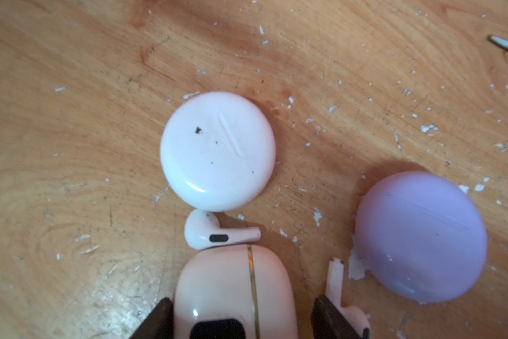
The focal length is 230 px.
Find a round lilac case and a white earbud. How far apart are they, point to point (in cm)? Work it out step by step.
Round lilac case: pixel (419, 227), depth ≈ 9.0 cm
White earbud: pixel (206, 234), depth ≈ 9.6 cm
Difference across the image ≈ 8.5 cm
Depth difference = 9.6 − 9.0 = 0.6 cm
Distance = √(difference across the image² + depth difference²) = √(8.5² + 0.6²) = 8.5 cm
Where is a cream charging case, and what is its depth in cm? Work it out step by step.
Pixel: (235, 326)
Edges: (174, 316), (295, 316)
Span in the image = 295 − 174 = 121 px
Physical span ≈ 4.3 cm
Depth = focal length × physical span / span in the image = 230 × 4.3 / 121 = 8.2 cm
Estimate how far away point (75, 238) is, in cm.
10.4
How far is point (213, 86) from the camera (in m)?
0.12
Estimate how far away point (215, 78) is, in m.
0.12
